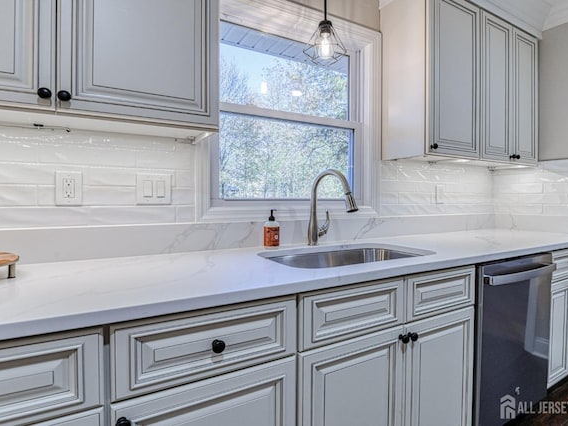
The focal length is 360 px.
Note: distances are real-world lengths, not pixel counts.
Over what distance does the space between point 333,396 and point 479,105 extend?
6.05 ft

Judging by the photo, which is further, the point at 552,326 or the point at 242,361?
the point at 552,326

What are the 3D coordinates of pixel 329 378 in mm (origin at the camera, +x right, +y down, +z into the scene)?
(144, 523, 1131)

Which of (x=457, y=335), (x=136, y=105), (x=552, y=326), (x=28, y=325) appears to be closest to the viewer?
(x=28, y=325)

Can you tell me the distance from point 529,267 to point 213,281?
5.07ft

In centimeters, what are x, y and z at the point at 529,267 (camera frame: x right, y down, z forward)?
(118, 26, 172)

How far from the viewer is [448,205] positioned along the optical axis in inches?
99.7

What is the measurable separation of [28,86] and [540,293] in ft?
7.43

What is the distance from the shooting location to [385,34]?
2.12 metres

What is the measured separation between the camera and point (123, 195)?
1440 mm

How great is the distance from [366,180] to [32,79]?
1654 mm

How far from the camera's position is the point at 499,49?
7.26 ft

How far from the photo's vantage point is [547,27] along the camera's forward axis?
250 cm

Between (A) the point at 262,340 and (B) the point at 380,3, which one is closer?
(A) the point at 262,340

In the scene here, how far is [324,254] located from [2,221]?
4.30ft

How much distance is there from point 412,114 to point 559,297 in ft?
4.35

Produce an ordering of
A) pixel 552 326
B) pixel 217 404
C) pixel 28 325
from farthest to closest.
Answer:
pixel 552 326, pixel 217 404, pixel 28 325

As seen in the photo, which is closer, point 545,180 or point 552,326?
point 552,326

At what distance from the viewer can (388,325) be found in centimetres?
126

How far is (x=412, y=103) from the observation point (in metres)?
1.96

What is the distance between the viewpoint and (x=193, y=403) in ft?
2.95

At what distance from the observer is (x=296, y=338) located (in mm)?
1060

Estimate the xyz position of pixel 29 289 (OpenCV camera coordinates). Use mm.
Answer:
(-661, 199, 933)
